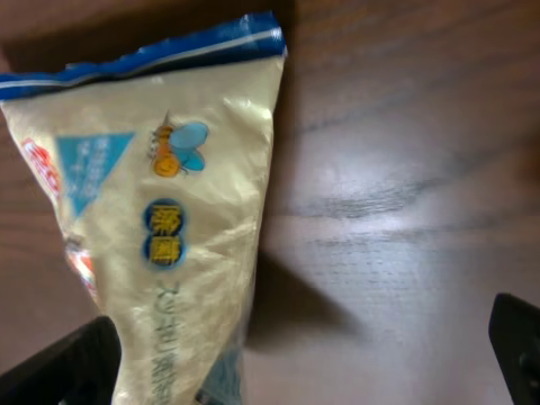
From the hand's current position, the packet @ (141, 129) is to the left.
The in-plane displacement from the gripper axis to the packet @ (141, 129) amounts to 1.8 inches to the left and 1.8 inches up.
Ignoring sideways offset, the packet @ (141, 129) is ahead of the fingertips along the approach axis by 1.5 inches.
